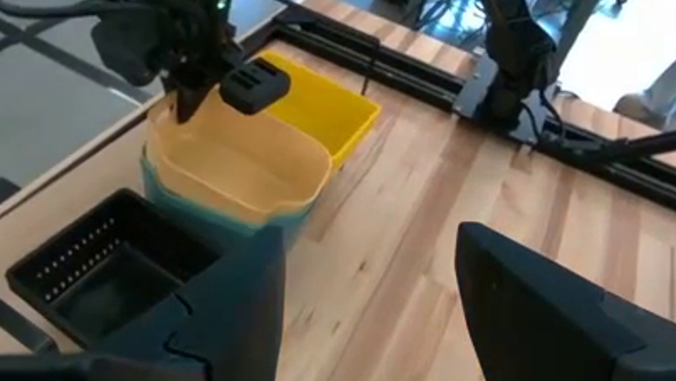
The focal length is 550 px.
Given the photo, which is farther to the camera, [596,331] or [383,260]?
[383,260]

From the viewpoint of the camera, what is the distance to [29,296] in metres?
0.396

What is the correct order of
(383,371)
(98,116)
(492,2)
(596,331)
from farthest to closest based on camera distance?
1. (98,116)
2. (492,2)
3. (383,371)
4. (596,331)

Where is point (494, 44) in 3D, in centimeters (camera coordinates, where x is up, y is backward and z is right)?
(18.3, -67.6, 19.5)

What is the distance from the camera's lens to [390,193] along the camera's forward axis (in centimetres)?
67.1

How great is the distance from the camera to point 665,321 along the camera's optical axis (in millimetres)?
69

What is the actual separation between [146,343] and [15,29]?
2.532 m

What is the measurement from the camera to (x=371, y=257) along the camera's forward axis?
596mm

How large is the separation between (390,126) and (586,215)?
281 millimetres

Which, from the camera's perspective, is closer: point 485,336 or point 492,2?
point 485,336

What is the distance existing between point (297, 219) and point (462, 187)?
1.004 feet

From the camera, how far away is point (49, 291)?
426 mm

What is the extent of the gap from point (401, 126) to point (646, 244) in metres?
0.345

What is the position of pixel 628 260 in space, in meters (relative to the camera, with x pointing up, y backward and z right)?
(-0.085, -0.673, 0.351)

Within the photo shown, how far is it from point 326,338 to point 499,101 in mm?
431

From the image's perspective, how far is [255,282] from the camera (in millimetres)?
79

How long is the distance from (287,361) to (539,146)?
493 millimetres

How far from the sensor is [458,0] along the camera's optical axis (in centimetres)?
283.2

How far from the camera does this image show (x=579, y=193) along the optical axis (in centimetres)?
74.2

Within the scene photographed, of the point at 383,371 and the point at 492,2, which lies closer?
the point at 383,371

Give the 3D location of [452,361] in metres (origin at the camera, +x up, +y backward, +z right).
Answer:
(-0.161, -0.529, 0.108)

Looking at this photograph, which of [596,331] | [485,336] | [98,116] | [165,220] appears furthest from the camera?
[98,116]

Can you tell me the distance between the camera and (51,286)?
424 millimetres
